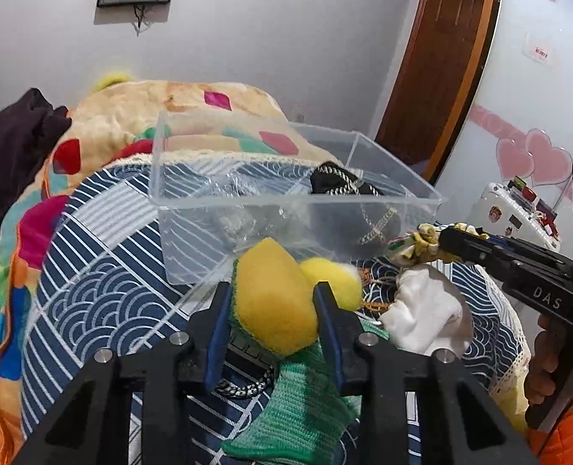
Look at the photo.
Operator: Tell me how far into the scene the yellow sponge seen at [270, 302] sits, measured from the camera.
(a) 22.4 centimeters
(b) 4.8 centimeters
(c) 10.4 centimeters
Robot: (c)
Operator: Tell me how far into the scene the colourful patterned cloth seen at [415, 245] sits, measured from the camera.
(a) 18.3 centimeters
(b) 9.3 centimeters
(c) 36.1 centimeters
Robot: (a)
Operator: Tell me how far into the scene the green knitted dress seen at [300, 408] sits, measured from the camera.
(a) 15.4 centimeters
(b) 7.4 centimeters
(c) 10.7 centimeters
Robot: (c)
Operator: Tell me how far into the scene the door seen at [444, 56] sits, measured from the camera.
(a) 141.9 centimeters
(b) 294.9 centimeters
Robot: (a)
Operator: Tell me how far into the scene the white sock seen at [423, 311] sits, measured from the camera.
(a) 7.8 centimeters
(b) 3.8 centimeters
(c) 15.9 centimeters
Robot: (c)
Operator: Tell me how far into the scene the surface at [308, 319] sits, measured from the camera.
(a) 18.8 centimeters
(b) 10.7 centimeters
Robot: (b)
